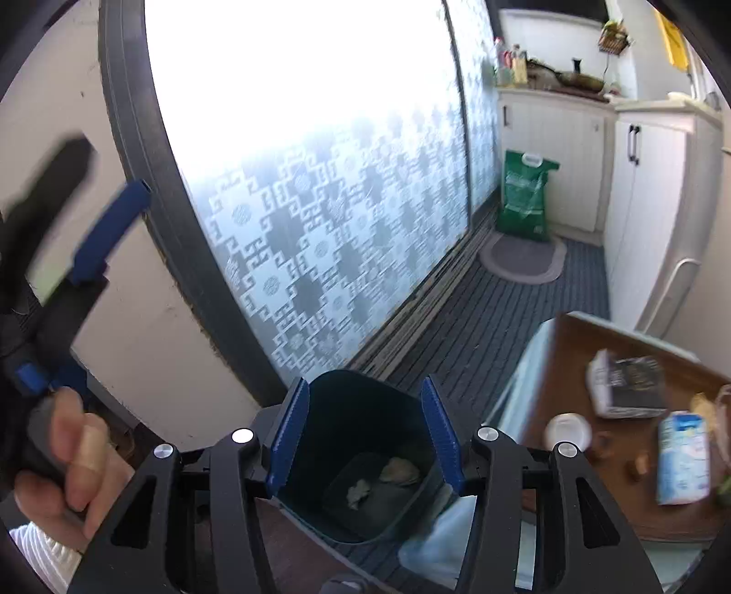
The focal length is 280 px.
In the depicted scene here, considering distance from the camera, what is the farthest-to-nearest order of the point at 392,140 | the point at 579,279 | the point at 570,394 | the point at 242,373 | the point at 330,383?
the point at 579,279 > the point at 392,140 > the point at 330,383 > the point at 242,373 > the point at 570,394

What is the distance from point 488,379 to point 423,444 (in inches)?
13.26

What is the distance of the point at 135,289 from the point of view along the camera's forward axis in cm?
20.6

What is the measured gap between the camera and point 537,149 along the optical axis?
97.0cm

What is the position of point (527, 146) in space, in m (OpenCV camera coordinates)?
(0.770, -0.764, 0.996)

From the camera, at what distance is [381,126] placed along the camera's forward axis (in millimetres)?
472

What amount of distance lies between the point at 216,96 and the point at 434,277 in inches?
29.48

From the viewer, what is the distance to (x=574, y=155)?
0.862 m

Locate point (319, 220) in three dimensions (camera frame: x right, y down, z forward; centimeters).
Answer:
(-7.3, -14.1, 43.5)

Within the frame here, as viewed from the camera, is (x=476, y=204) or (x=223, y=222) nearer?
(x=223, y=222)

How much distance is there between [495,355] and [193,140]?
816mm

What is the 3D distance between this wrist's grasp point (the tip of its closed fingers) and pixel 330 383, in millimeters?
317

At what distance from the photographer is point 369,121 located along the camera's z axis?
0.444 metres

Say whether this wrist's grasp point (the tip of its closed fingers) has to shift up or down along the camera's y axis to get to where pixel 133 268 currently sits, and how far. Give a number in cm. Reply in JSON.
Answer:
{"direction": "up", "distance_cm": 7.4}

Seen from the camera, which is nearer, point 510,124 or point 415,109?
point 415,109

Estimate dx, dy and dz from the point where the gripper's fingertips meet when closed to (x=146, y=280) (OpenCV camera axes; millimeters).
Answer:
(-217, -64, 86)

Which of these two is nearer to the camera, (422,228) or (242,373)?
(242,373)

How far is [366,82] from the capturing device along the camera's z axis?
1.314 ft

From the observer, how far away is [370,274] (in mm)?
585

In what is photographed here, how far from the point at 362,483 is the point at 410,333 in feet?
1.413

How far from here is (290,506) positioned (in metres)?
0.282

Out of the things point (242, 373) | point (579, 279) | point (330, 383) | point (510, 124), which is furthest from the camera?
point (510, 124)

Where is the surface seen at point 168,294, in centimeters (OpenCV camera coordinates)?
(-20.4, -1.5, 23.9)

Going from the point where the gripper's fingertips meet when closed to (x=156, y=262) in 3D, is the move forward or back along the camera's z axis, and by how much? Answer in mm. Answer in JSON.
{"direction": "forward", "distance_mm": 91}

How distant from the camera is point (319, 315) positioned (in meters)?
0.502

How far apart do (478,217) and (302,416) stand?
119.9 centimetres

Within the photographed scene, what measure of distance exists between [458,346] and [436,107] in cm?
68.6
